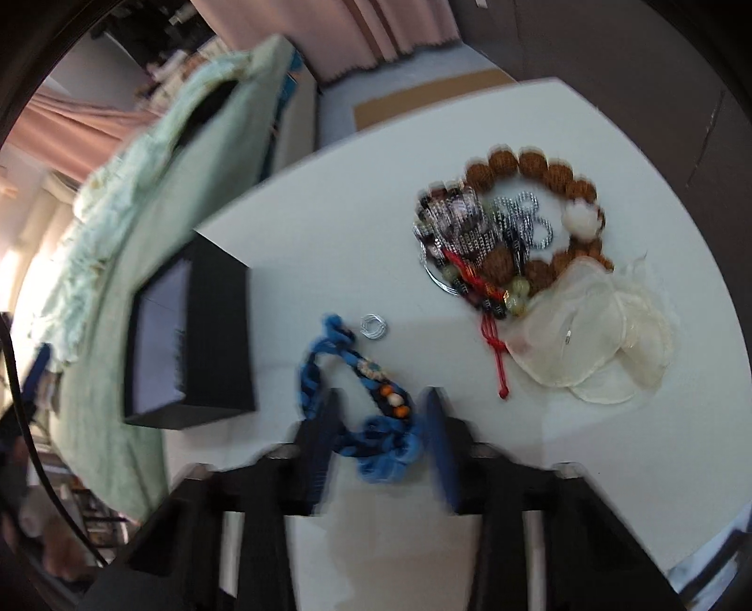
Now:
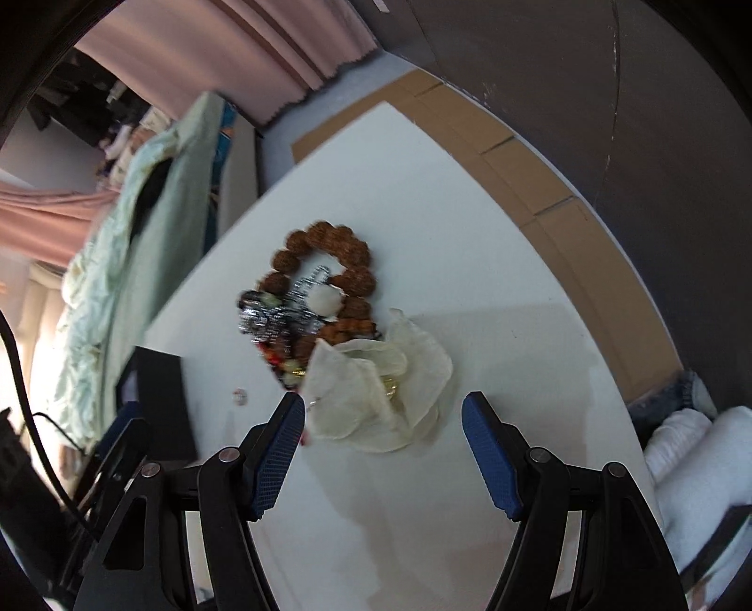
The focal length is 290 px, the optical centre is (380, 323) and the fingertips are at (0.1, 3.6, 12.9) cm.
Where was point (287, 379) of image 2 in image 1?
[510, 304]
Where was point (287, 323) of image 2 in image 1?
[513, 236]
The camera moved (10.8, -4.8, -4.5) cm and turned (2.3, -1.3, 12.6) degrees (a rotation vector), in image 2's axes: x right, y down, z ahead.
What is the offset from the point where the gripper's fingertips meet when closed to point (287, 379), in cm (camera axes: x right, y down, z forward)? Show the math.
Match in image 1: (510, 304)
Lens distortion: small
Without the rotation = (510, 304) rotated by (-2.3, 1.3, -12.6) degrees = (511, 287)
Disparity in x = 511 - 287 = 224 px
Pixels from centre = 511 - 380 = 131 px
Depth = (focal length * move right - pixels from centre * move ahead) / disparity = (290 * 10.8 - 131 * (-4.5)) / 224 = (3132 - (-589.5)) / 224 = 3721.5 / 224 = 16.6 cm
Right of the camera ~ -5.6 cm
Down from the camera ~ 3.4 cm
From the fingertips = (right, down, depth) - fingertips = (-5.6, 3.4, 16.6) - (0.1, 3.6, 12.9) = (-5.7, -0.2, 3.7) cm
If I closed now, would that point be between the fingertips? no
